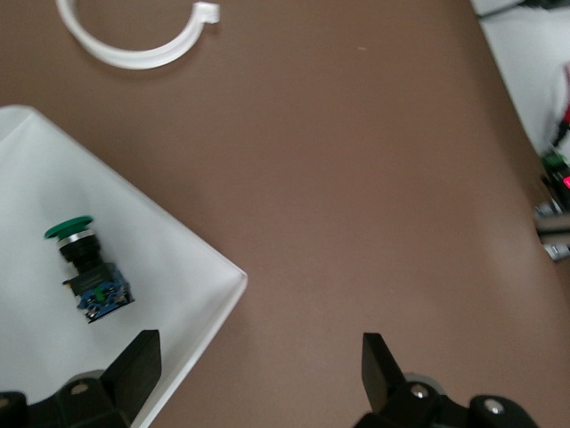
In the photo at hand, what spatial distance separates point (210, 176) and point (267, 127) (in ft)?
0.307

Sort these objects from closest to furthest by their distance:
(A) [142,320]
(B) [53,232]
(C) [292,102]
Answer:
(B) [53,232]
(A) [142,320]
(C) [292,102]

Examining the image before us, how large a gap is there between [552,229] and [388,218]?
0.227m

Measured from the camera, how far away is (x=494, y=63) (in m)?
0.497

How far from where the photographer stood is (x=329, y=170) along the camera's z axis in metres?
0.434

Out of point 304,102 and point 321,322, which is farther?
point 304,102

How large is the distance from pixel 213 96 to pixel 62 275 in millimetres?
254

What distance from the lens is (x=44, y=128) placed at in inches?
12.51

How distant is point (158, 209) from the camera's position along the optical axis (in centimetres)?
32.9

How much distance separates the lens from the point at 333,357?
1.328 feet

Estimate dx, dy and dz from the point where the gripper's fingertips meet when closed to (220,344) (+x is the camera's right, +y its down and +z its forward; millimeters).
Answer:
(-64, 85, 222)

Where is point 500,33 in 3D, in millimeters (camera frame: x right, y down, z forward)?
(310, -264, 496)

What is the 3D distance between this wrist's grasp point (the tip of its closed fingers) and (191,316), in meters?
0.180

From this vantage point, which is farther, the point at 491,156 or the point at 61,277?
the point at 491,156

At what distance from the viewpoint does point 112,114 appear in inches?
15.65

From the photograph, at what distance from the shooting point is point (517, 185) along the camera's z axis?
476 mm

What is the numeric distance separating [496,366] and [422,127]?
32.5cm

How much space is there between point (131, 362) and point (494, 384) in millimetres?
475

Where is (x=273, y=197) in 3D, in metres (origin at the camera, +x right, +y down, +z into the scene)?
(-0.016, -0.022, 0.418)

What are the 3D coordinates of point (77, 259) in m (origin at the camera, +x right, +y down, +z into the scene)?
(-0.184, 0.038, 0.300)

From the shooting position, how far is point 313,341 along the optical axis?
40.3 cm

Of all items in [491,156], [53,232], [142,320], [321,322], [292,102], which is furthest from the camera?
[491,156]

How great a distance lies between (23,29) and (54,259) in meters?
0.279

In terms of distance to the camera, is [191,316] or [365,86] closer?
[191,316]

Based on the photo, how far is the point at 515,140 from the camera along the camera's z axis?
485 millimetres

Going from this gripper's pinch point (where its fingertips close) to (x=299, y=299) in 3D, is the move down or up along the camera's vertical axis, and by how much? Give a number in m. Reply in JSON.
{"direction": "down", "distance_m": 0.039}

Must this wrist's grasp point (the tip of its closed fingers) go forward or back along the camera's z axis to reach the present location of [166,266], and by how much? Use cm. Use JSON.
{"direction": "forward", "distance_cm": 16.1}
